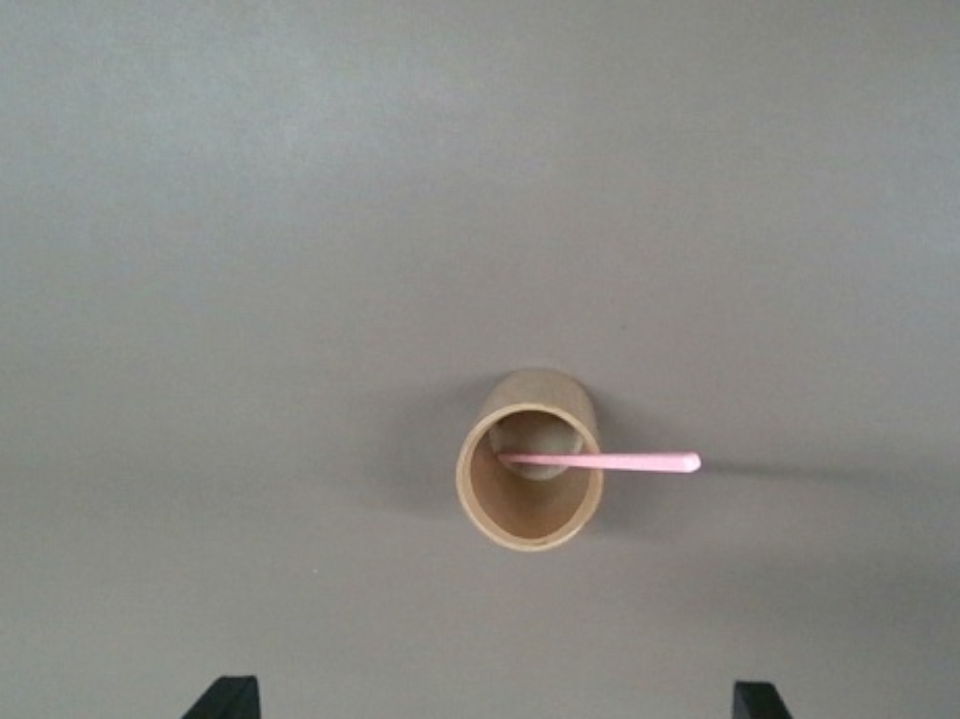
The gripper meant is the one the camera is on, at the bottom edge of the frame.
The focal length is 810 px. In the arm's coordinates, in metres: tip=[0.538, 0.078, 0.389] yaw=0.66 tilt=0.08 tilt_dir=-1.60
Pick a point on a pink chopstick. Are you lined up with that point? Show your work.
Pink chopstick: pixel (585, 461)
Going straight down, the gripper lands at: (565, 391)
Gap right in the picture ≈ 0.014 m
Gap up in the picture ≈ -0.017 m
Picture right, in the arm's axes = (cos(yaw), sin(yaw)) = (cos(0.66), sin(0.66)) = (0.790, 0.613)
Picture up, in the arm's axes = (-sin(yaw), cos(yaw)) = (-0.613, 0.790)
Move = gap right * picture right + gap up * picture up = 0.014 * (0.790, 0.613) + (-0.017) * (-0.613, 0.790) = (0.021, -0.005) m
New position = tip + move = (0.538, 0.078) + (0.021, -0.005) = (0.559, 0.073) m
Length of the move = sqrt(0.021^2 + (-0.005)^2) = 0.022 m
Lined up (within 0.02 m)? 0.022 >= 0.02, so no
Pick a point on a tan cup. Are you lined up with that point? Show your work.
Tan cup: pixel (531, 508)
Going straight down, the gripper lands at: (565, 391)
Gap right in the picture ≈ -0.019 m
Gap up in the picture ≈ -0.061 m
Picture right, in the arm's axes = (cos(yaw), sin(yaw)) = (cos(0.66), sin(0.66)) = (0.790, 0.613)
Picture up, in the arm's axes = (-sin(yaw), cos(yaw)) = (-0.613, 0.790)
Move = gap right * picture right + gap up * picture up = -0.019 * (0.790, 0.613) + (-0.061) * (-0.613, 0.790) = (0.022, -0.060) m
New position = tip + move = (0.538, 0.078) + (0.022, -0.060) = (0.560, 0.018) m
Length of the move = sqrt(0.022^2 + (-0.060)^2) = 0.064 m
Lined up (within 0.02 m)? 0.064 >= 0.02, so no
